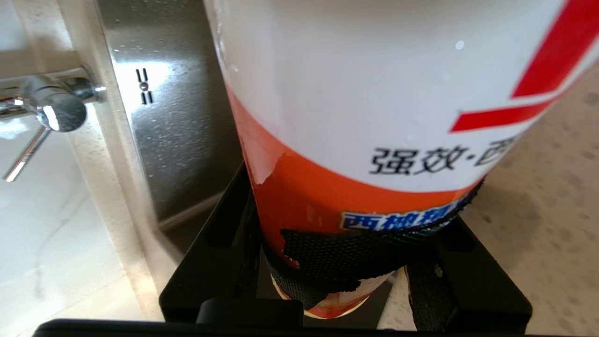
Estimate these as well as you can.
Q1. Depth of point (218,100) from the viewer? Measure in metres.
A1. 0.510 metres

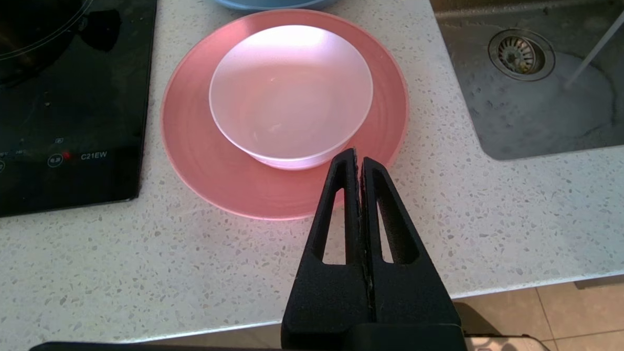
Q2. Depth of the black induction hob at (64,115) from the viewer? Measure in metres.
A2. 0.308 metres

